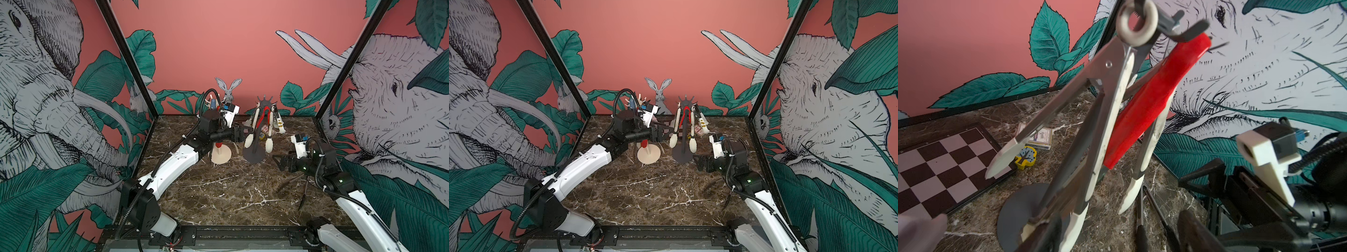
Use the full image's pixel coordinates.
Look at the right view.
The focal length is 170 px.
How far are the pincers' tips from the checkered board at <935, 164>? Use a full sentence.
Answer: Right now, the checkered board at <935, 164> is 39.6 cm from the gripper tips.
